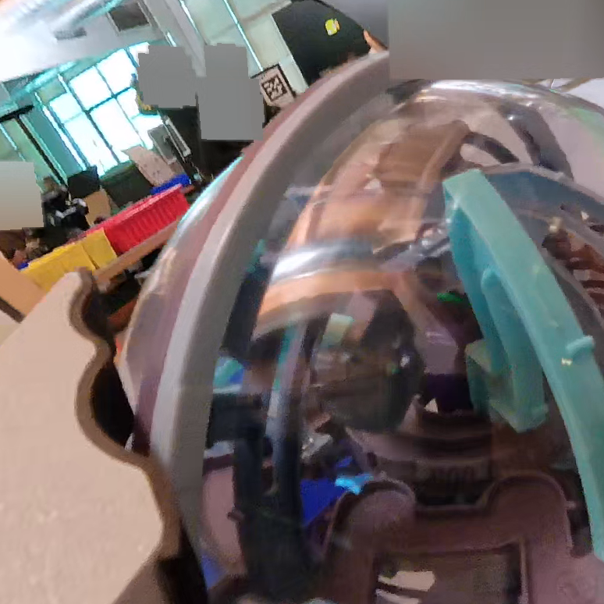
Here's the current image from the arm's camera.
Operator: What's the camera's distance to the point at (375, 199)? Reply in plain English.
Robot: Somewhere near 12.2 centimetres.
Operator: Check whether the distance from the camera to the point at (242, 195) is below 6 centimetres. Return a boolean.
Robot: False
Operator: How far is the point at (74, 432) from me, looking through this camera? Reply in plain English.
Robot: Its depth is about 9.3 centimetres.
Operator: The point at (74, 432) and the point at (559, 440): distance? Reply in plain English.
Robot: They're about 7.9 centimetres apart.
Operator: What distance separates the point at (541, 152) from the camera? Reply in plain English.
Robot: Depth: 12.7 centimetres.
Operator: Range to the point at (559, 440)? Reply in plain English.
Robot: Depth: 11.0 centimetres.
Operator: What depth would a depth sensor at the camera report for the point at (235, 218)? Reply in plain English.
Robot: Depth: 11.8 centimetres.
